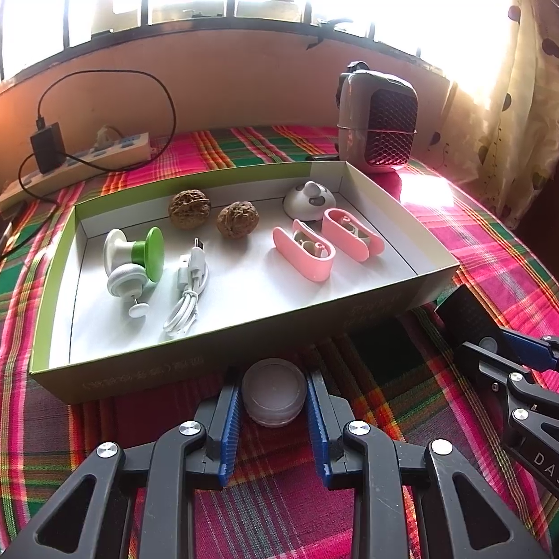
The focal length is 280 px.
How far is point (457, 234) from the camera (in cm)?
23.6
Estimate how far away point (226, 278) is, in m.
0.169
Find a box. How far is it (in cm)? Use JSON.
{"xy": [106, 339], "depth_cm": 13.4}
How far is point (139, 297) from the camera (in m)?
0.154
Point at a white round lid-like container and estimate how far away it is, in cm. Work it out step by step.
Pixel: (273, 385)
Opposite edges: (274, 358), (274, 427)
Size in the image = 427 - 358 = 69 px
True size: about 3.0 cm
Depth = focal length * true size / size in the image = 280 * 3.0 / 69 = 12.2 cm
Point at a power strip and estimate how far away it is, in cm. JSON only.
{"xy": [128, 150], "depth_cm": 28.3}
